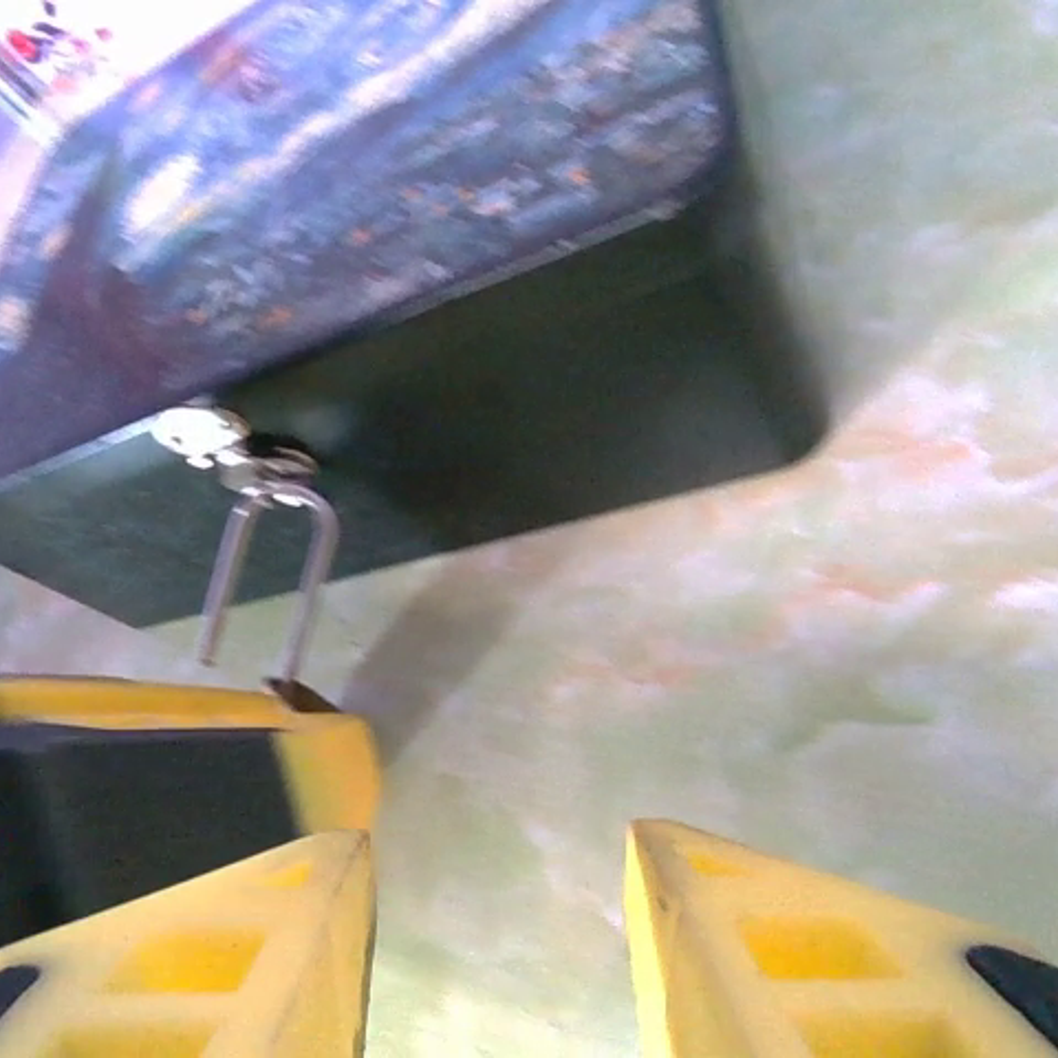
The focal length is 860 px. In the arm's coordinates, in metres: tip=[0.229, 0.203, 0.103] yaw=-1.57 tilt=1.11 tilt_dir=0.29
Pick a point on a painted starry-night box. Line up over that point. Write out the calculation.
Painted starry-night box: pixel (386, 175)
Spot straight below the gripper: (747, 963)
Error right in the picture ≈ -0.023 m
Error up in the picture ≈ 0.145 m
Picture right, in the arm's axes = (cos(yaw), sin(yaw)) = (cos(-1.57), sin(-1.57)) = (0.001, -1.000)
Picture up, in the arm's axes = (-sin(yaw), cos(yaw)) = (1.000, 0.001)
Move = error right × picture right + error up × picture up = -0.023 × (0.001, -1.000) + 0.145 × (1.000, 0.001) = (0.145, 0.023) m
Target = tip + move = (0.229, 0.203) + (0.145, 0.023) = (0.374, 0.226) m
Length of the move = √(0.145² + 0.023²) = 0.147 m
Already lined up (within 0.02 m)? 0.147 ≥ 0.02, so no
